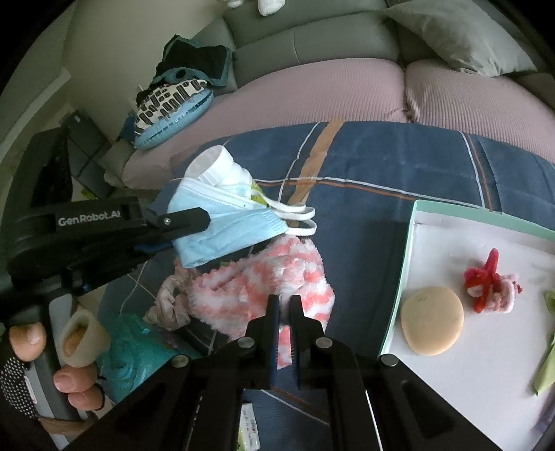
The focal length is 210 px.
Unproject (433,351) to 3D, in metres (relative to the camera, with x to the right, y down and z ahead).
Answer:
(0.100, 0.070, 0.101)

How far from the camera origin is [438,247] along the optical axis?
14.1 cm

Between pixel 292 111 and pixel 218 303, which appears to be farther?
pixel 292 111

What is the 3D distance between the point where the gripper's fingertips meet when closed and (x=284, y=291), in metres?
0.008

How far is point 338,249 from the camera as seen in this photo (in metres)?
0.182

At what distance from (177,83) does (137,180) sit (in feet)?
1.894

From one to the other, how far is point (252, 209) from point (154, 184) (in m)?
0.950

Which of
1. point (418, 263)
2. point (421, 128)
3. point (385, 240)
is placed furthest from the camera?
point (421, 128)

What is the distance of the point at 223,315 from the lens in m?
0.149

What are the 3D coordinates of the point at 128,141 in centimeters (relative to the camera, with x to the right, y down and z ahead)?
(-101.1, -69.0, 103.0)

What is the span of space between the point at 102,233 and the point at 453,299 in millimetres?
204

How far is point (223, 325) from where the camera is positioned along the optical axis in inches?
5.83

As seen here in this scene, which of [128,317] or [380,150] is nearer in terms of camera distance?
[128,317]

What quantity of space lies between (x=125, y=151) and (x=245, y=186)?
143.9 cm

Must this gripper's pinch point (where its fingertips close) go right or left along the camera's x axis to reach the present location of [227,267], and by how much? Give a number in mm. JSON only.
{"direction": "left", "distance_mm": 44}

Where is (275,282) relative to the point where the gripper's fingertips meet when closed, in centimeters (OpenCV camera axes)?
(-0.5, -1.2, 1.1)

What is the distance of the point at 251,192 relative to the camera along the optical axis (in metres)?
0.205

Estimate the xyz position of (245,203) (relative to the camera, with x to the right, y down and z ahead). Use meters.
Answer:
(-0.030, -0.036, 0.177)

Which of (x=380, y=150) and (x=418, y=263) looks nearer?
(x=418, y=263)

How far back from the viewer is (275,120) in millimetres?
391

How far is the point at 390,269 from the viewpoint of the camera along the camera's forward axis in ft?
0.507

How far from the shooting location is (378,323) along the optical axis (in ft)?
0.455

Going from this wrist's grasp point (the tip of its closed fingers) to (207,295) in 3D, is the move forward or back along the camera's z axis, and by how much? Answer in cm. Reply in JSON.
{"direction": "forward", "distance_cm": 2.5}

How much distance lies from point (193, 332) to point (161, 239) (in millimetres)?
128

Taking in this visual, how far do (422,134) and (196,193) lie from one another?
28.0cm

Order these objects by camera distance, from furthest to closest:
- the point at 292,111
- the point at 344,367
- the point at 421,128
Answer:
the point at 292,111 > the point at 421,128 > the point at 344,367

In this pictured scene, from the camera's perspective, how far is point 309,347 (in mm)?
76
